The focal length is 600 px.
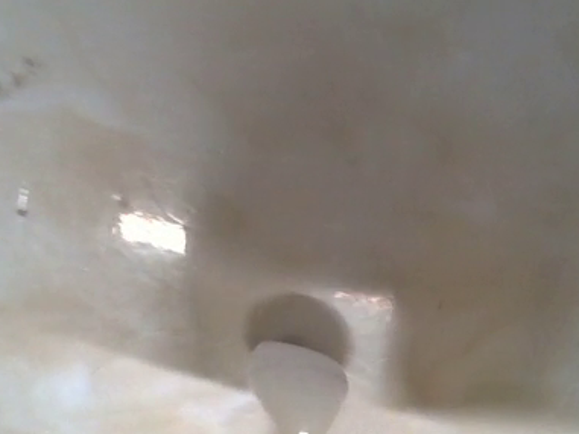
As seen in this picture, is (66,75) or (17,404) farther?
(17,404)

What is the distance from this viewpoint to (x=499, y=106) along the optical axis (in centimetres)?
7.8

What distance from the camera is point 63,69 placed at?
0.084 m

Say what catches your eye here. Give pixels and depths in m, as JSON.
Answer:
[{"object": "apparently loose earbud", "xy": [295, 396], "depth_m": 0.101}]

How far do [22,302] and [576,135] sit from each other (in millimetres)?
91

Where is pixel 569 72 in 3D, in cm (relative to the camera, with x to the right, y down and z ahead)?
(3.5, -1.8, 7.5)

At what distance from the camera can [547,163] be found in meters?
0.080

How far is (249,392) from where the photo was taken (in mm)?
104

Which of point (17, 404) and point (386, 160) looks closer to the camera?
point (386, 160)

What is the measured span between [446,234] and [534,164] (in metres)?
0.015

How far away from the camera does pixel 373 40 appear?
7.7 centimetres

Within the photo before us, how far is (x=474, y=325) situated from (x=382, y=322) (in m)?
0.014

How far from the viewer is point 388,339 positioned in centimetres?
9.5

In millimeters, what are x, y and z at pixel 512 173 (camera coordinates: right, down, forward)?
(30, -6, 81)

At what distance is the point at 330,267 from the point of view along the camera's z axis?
9.1 centimetres

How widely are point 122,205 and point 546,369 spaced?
71 millimetres

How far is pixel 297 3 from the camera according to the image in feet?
0.250
